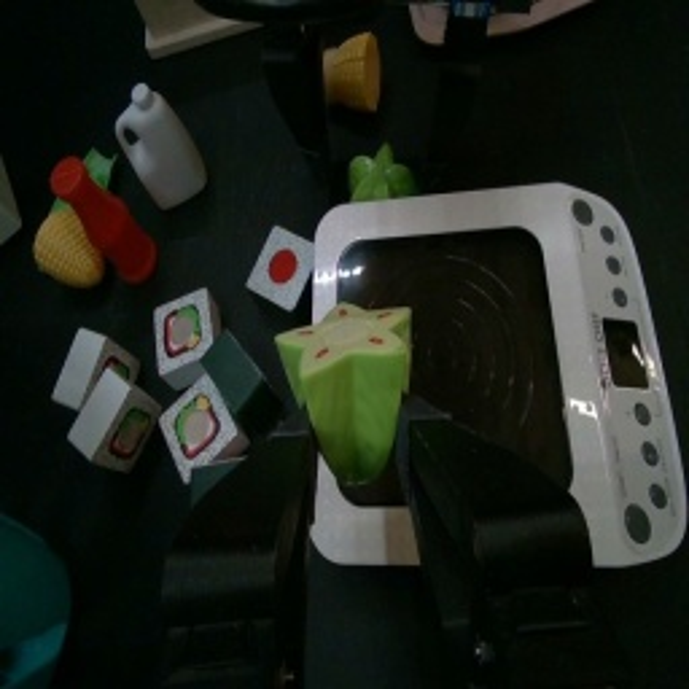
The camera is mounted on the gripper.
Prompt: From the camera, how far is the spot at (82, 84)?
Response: 0.347 meters.

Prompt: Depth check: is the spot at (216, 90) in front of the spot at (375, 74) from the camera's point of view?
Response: No.

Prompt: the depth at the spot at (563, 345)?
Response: Close to 0.192 meters.

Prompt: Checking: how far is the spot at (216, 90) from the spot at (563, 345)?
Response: Straight line: 0.277 meters.

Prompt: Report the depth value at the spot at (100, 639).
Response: The camera is 0.223 meters from the spot at (100, 639).

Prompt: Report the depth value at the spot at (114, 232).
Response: Maybe 0.247 meters.

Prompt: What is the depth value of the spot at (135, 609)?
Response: Close to 0.224 meters.

